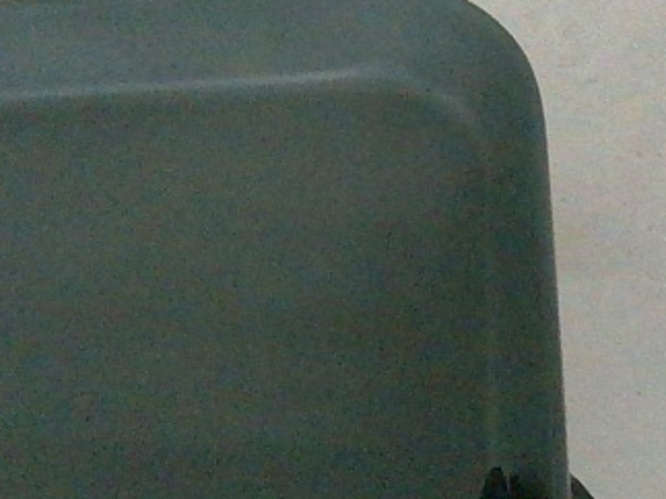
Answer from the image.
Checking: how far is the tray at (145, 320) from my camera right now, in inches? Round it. The camera is 5 in from the tray at (145, 320).
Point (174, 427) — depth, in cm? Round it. Approximately 12 cm.
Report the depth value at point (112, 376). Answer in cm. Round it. Around 13 cm.
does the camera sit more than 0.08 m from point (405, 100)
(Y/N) Y
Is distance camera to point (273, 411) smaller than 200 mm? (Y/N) Y
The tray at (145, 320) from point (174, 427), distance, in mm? approx 21 mm
